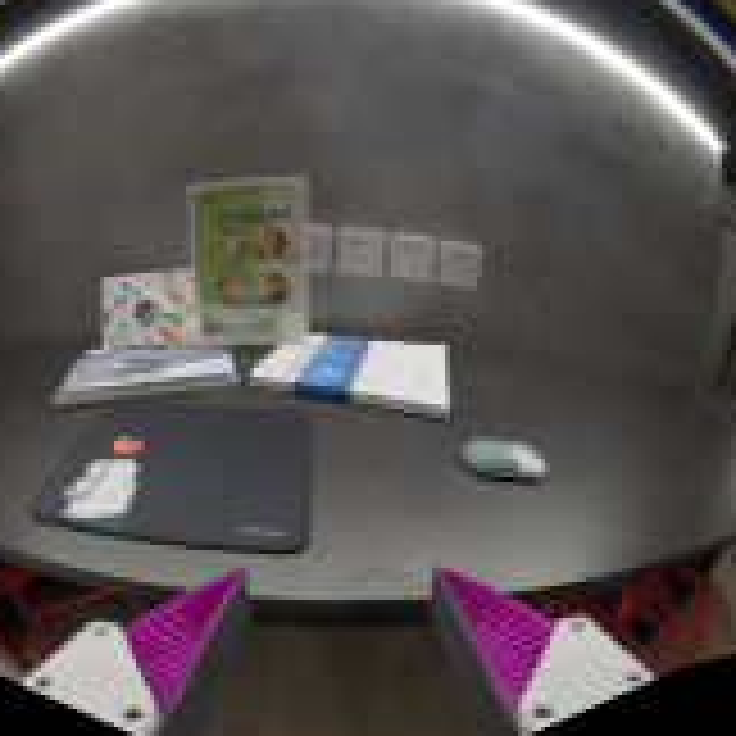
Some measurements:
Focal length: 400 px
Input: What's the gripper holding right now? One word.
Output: Nothing
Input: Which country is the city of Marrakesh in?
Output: Marrakesh is in Morocco.
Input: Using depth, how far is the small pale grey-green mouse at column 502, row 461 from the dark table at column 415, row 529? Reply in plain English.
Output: Roughly 157mm.
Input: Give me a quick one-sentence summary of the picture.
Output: An open gripper with purple ribbed fingers faces a dark table with a mouse, a mouse mat, paper stacks and an upright green and white leaflet against a grey wall with sockets.
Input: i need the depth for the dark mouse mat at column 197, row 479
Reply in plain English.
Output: Roughly 368mm.
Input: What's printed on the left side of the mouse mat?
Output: a white cartoon animal and a red heart
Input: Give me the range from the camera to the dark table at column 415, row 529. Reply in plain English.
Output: 350mm or so.
